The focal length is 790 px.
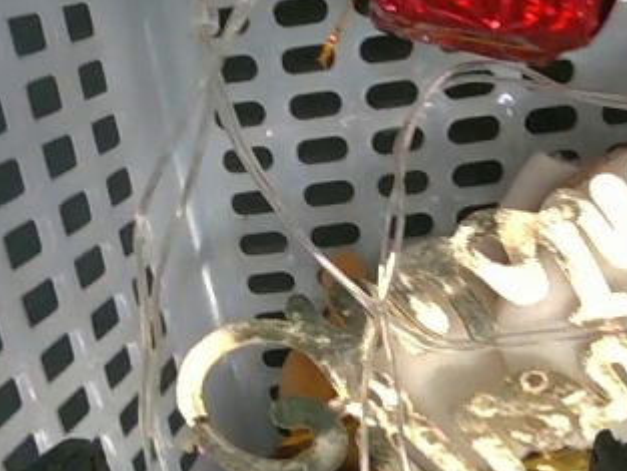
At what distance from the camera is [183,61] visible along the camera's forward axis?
16.1cm

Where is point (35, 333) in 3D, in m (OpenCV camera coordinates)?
(-0.050, 0.018, 0.144)

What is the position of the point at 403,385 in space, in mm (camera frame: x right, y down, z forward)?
(18, 30, 156)

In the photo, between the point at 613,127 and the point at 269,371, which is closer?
the point at 613,127

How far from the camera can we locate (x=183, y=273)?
0.559 ft

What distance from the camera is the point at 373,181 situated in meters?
0.169

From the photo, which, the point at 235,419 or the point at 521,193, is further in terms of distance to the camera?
the point at 235,419

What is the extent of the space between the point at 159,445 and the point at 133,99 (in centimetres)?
7.2

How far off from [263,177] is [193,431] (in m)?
0.057

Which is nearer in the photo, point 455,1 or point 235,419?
point 455,1

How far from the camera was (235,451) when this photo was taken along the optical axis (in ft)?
0.557

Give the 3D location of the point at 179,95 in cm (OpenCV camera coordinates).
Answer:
(-2.8, -2.9, 16.4)

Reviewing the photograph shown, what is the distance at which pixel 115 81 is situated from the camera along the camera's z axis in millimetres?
157

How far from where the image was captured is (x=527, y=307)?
14.7 cm

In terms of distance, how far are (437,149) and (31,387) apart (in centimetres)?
9.2

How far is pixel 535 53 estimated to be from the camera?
0.127m

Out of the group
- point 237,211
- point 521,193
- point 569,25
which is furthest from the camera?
point 237,211

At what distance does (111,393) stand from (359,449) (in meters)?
0.052

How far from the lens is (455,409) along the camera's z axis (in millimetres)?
155

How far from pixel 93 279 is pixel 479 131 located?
8.4 centimetres

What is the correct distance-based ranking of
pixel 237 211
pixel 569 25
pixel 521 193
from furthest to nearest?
pixel 237 211 → pixel 521 193 → pixel 569 25

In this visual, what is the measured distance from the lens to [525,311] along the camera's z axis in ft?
0.482

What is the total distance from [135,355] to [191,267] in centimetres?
2.3
